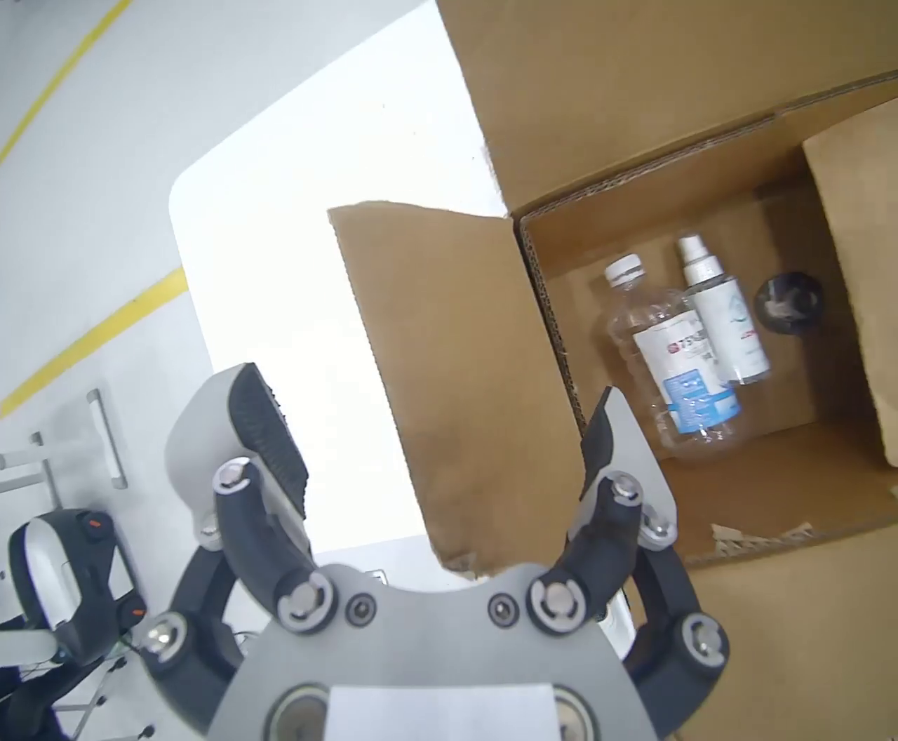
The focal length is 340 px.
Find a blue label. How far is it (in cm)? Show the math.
Position in the image: (697, 410)
Edge pixels: (669, 409), (728, 388)
Apparent size = √((728 - 669)² + (409 - 388)²) = 63 px
True size ≈ 4.7 cm
Distance = focal length · true size / apparent size = 340 · 4.7 / 63 = 25.4 cm
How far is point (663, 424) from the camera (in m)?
0.29
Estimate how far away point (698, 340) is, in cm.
26.1
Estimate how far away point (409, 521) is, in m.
0.41
